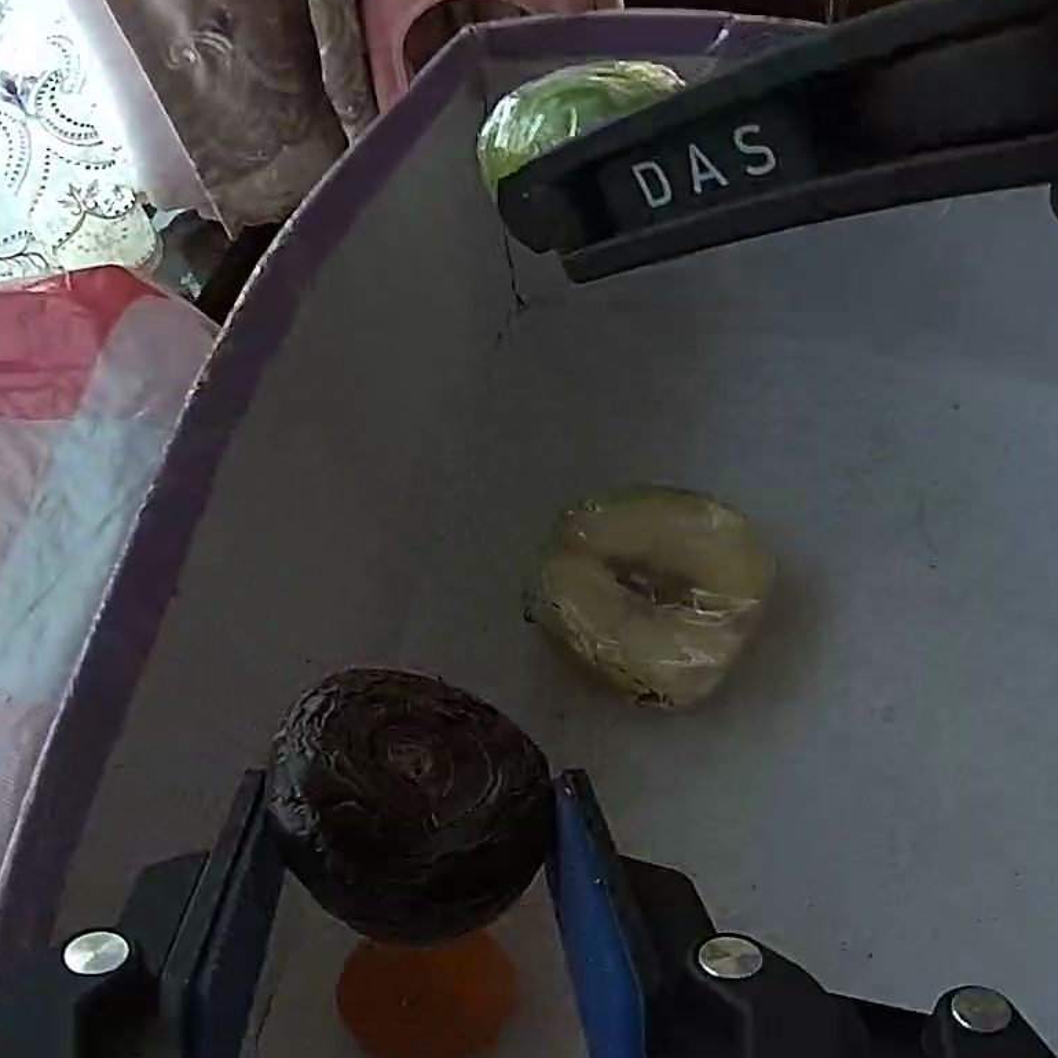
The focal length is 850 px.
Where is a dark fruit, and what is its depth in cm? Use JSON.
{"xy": [402, 801], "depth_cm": 10.6}
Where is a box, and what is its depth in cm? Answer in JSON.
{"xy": [164, 498], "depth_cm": 14.9}
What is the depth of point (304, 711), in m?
0.115
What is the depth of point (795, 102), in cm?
7.1
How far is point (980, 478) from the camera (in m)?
0.231
